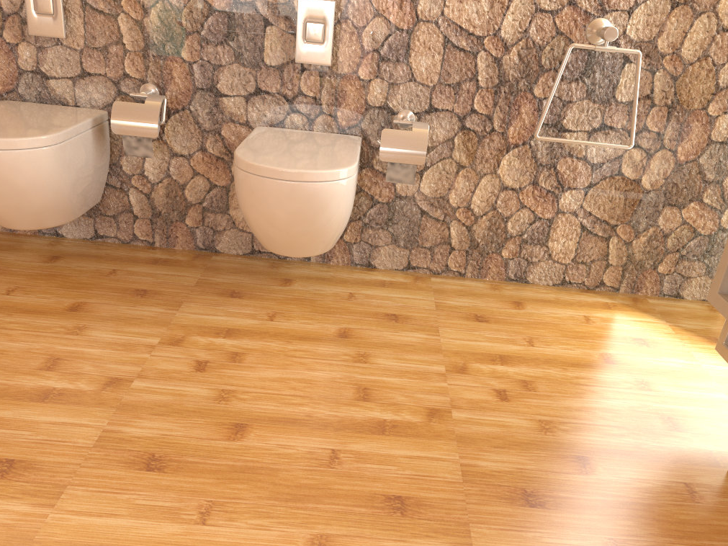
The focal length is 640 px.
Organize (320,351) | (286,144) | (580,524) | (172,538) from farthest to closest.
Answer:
(286,144) > (320,351) > (580,524) > (172,538)

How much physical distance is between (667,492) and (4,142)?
193 cm

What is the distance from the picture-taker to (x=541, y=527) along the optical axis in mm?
1336

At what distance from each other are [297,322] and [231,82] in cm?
85

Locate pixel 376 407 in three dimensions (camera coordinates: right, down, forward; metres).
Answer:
(0.03, 0.35, 1.66)

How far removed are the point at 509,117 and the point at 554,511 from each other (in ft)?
4.33

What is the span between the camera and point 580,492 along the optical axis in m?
1.44

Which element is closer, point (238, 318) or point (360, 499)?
point (360, 499)

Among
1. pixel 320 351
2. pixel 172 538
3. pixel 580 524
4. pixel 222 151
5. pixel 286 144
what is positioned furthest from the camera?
pixel 222 151

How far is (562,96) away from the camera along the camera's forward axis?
2148mm

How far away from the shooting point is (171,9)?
81.6 inches

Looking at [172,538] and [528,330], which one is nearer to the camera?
[172,538]

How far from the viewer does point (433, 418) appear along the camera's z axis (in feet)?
5.37

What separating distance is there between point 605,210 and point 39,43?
2.04 m

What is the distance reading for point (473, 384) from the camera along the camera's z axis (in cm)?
180

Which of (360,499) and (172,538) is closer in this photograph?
(172,538)

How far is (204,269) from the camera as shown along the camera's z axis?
2.32 m

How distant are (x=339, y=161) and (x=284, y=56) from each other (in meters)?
0.50

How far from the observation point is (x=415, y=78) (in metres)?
2.14

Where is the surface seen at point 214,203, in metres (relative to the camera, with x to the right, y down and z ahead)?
(-0.55, -0.25, 2.34)

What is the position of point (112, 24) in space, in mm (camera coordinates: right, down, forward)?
(-824, -816, 2095)

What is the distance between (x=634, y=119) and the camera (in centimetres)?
206

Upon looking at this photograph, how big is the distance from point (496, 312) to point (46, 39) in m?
1.77
